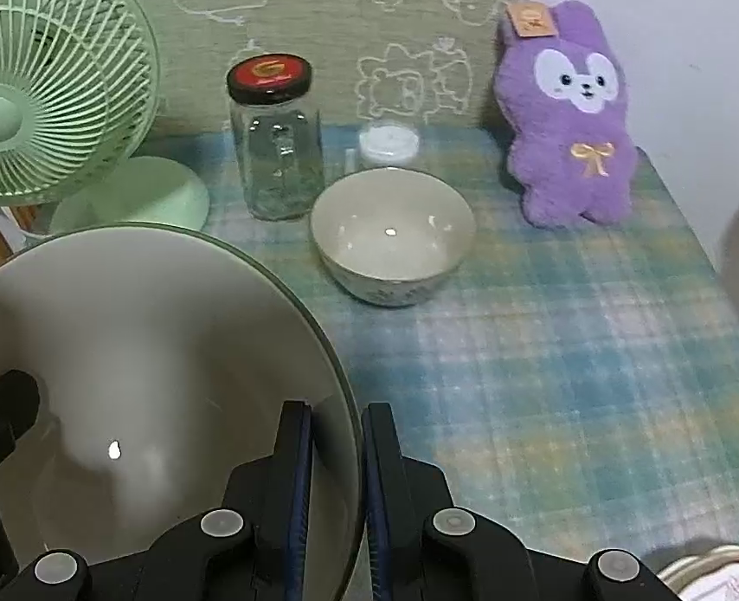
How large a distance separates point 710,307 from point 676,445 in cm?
15.5

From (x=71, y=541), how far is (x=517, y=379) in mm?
319

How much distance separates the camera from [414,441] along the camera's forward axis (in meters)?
0.35

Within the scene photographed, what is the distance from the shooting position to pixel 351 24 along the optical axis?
471mm

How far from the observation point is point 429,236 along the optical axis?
425 millimetres

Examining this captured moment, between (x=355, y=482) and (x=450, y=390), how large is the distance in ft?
0.94

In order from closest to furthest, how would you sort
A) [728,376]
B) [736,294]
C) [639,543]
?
[639,543], [728,376], [736,294]

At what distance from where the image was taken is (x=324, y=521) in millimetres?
105

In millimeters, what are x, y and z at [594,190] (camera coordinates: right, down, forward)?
(208, -99, 453)

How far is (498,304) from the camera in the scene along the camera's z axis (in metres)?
0.43

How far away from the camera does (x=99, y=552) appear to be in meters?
0.14

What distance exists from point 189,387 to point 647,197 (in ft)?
1.73

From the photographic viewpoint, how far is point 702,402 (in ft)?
1.20

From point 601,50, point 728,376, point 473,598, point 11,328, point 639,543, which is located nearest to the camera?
point 473,598

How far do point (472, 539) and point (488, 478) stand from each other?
28.0cm

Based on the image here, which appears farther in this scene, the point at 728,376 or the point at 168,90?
the point at 168,90

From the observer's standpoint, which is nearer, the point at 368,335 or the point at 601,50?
the point at 368,335

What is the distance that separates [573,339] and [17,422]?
384 millimetres

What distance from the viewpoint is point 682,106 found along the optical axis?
54.8 cm

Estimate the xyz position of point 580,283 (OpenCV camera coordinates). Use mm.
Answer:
(184, -14, 441)

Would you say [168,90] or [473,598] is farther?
[168,90]

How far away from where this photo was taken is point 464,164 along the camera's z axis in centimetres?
54.1

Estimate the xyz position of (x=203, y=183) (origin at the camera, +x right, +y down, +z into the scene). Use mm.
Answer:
(-167, -119, 514)
